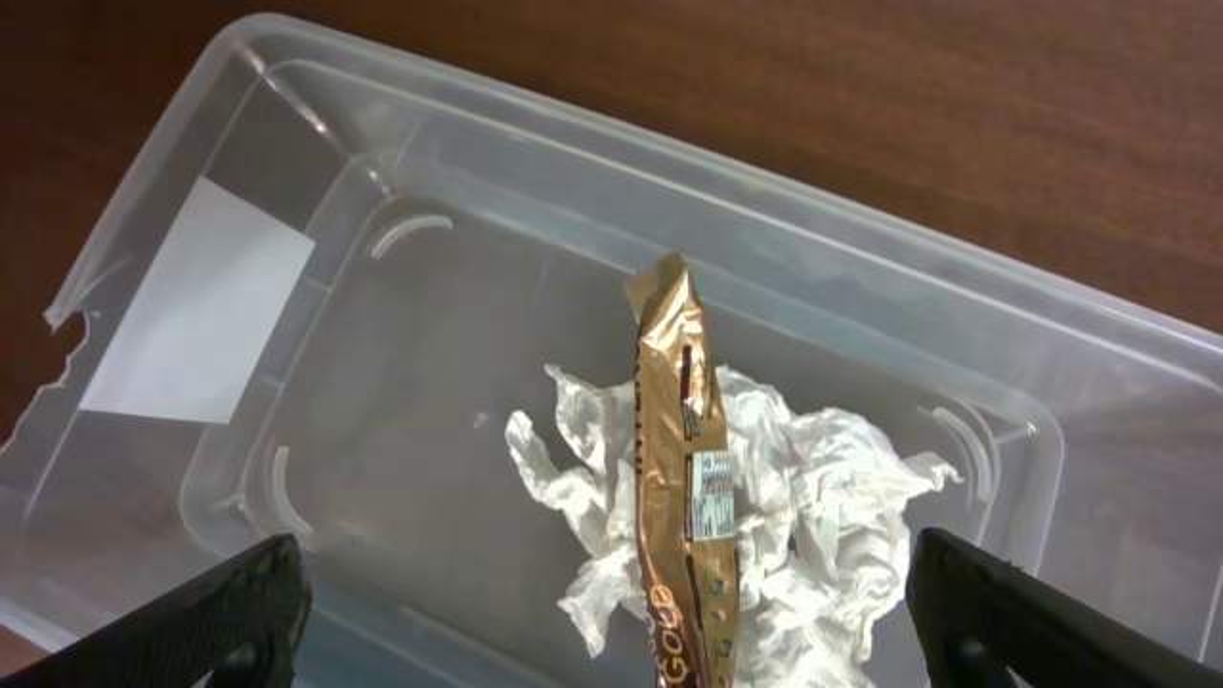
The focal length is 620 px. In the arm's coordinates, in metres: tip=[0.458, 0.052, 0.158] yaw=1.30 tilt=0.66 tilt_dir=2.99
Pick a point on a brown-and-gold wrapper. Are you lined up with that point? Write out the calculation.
Brown-and-gold wrapper: pixel (685, 494)
Going straight down, the gripper lands at: (639, 515)
Error right in the picture ≈ 0.016 m
Error up in the picture ≈ 0.007 m
Picture right, in the arm's axes = (cos(yaw), sin(yaw)) = (cos(1.30), sin(1.30)) = (0.267, 0.964)
Picture up, in the arm's axes = (-sin(yaw), cos(yaw)) = (-0.964, 0.267)
Move = error right × picture right + error up × picture up = 0.016 × (0.267, 0.964) + 0.007 × (-0.964, 0.267) = (-0.002, 0.017) m
New position = tip + move = (0.458, 0.052) + (-0.002, 0.017) = (0.456, 0.069) m
Distance to move = √((-0.002)² + 0.017²) = 0.017 m
Lined up (within 0.02 m)? 0.017 < 0.02, so yes
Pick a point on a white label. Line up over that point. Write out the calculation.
White label: pixel (711, 461)
Going straight down, the gripper lands at: (639, 515)
Error right in the picture ≈ 0.025 m
Error up in the picture ≈ 0.018 m
Picture right, in the arm's axes = (cos(yaw), sin(yaw)) = (cos(1.30), sin(1.30)) = (0.267, 0.964)
Picture up, in the arm's axes = (-sin(yaw), cos(yaw)) = (-0.964, 0.267)
Move = error right × picture right + error up × picture up = 0.025 × (0.267, 0.964) + 0.018 × (-0.964, 0.267) = (-0.011, 0.029) m
New position = tip + move = (0.458, 0.052) + (-0.011, 0.029) = (0.447, 0.081) m
Distance to move = √((-0.011)² + 0.029²) = 0.031 m
Lined up already (within 0.02 m)? 0.031 ≥ 0.02, so no
